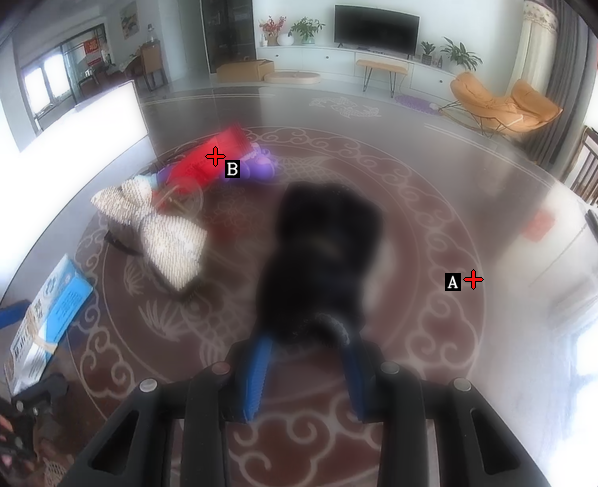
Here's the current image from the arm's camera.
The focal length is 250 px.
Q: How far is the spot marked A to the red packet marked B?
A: About 195 millimetres
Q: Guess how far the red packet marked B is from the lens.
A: About 155 millimetres
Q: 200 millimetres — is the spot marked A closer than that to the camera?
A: Yes
